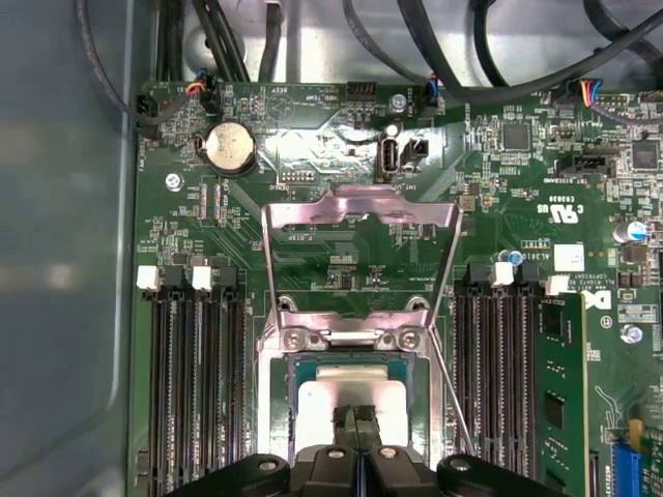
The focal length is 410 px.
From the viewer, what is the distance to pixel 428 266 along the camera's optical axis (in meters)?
0.174

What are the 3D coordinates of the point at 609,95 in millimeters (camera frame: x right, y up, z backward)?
(125, 70, -181)

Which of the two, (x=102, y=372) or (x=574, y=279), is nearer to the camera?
(x=102, y=372)

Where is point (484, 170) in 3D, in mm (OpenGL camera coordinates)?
(67, 36, -177)

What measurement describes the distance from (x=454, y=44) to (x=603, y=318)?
141mm

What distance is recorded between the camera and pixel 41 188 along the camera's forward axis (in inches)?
4.62

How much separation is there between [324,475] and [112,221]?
12.2cm

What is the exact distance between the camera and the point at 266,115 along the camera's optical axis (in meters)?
0.175

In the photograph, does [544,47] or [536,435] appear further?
[544,47]

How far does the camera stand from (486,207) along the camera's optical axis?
0.176 metres

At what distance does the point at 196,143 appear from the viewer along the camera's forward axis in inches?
6.60

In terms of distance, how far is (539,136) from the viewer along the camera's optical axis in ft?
0.586

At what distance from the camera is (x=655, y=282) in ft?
0.579

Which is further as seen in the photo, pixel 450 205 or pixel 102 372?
pixel 102 372

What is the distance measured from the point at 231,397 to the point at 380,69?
15.9 cm

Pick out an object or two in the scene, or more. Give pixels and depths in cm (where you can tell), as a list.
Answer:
- load plate [357,217]
- cpu [319,405]: 16.0 cm

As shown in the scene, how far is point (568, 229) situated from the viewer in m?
0.177

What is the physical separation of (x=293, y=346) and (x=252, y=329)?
19 millimetres
